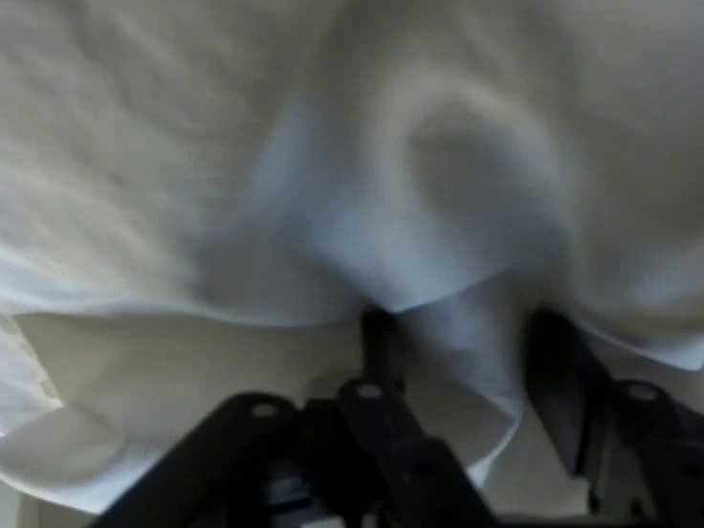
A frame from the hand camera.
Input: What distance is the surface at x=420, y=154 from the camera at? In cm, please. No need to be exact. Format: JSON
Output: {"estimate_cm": 12}
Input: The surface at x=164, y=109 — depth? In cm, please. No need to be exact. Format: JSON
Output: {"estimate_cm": 12}
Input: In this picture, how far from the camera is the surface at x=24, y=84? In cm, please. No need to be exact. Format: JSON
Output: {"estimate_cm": 12}
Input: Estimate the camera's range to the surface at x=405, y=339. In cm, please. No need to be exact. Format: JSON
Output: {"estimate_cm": 16}
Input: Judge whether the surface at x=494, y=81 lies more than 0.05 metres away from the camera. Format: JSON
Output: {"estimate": true}
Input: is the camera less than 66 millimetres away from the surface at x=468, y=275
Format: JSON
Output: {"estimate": false}
